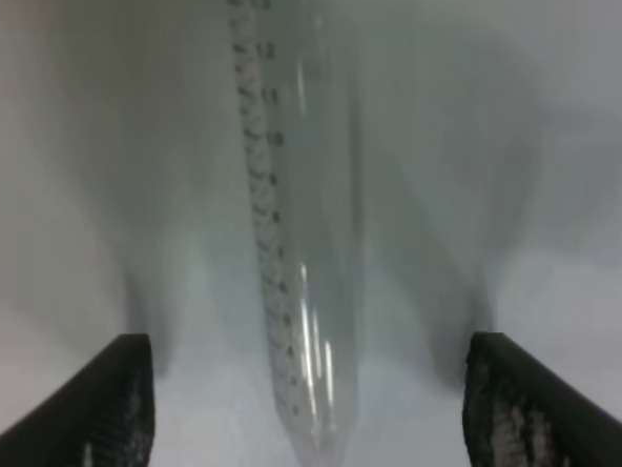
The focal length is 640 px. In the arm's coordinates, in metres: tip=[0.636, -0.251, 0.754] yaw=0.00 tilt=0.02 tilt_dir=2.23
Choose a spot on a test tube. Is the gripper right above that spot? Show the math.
Test tube: at (291, 226)
Going straight down, the gripper lands at: (299, 348)
Offset right in the image ≈ -0.002 m
Offset up in the image ≈ 0.026 m
Image right, in the arm's axes = (cos(yaw), sin(yaw)) = (cos(0.00), sin(0.00)) = (1.000, 0.000)
Image up, in the arm's axes = (-sin(yaw), cos(yaw)) = (0.000, 1.000)
Move = offset right × image right + offset up × image up = -0.002 × (1.000, 0.000) + 0.026 × (0.000, 1.000) = (-0.002, 0.026) m
Target = tip + move = (0.636, -0.251) + (-0.002, 0.026) = (0.634, -0.225) m
Length of the move = √((-0.002)² + 0.026²) = 0.026 m
Lined up (within 0.02 m)? 0.026 ≥ 0.02, so no
